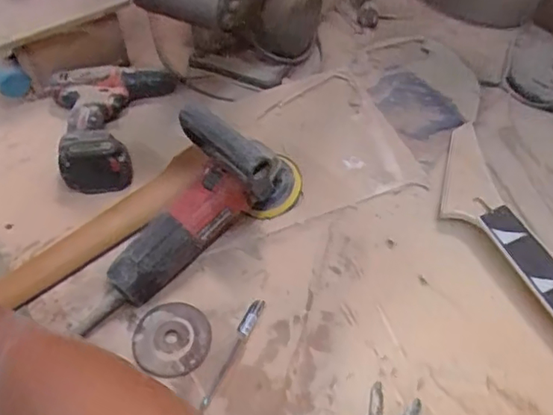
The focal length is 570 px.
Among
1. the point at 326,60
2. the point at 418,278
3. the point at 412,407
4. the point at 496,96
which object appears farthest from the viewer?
the point at 326,60

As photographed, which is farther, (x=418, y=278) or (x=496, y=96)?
(x=496, y=96)

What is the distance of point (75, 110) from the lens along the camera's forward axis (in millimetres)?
796

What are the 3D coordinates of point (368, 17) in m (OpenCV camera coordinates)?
(0.158, -0.327, 0.976)

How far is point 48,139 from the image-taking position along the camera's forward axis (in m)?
0.81

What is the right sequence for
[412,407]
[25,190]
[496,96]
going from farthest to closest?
[496,96] > [25,190] > [412,407]

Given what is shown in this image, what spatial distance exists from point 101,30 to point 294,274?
0.47 m

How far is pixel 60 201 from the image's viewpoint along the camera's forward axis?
2.514 ft

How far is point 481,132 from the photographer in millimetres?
845

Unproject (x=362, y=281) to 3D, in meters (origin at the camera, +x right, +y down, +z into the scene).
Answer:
(0.103, 0.089, 0.682)

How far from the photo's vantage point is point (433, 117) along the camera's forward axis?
831mm

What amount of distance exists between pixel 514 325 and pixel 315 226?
26.1 cm

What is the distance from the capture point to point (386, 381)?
2.049 feet

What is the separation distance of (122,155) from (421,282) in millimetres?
404

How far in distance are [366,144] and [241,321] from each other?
0.32 metres

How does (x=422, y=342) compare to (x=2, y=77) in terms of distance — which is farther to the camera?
(x=2, y=77)

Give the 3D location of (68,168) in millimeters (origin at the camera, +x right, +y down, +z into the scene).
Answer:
(-267, -50, 721)

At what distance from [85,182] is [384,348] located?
424 mm

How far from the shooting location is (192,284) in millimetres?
684

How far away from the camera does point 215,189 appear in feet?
2.16

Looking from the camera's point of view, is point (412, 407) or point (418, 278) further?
point (418, 278)

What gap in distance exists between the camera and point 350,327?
654 mm

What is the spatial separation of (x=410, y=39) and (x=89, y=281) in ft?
1.96
